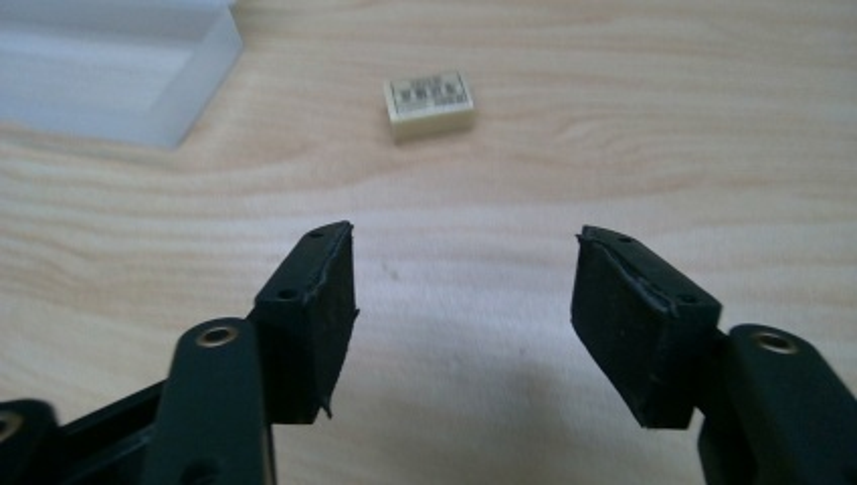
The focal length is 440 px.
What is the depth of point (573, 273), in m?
0.141
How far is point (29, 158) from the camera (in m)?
0.182
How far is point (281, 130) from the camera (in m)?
0.181
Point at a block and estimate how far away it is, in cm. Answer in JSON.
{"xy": [429, 102], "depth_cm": 16.9}
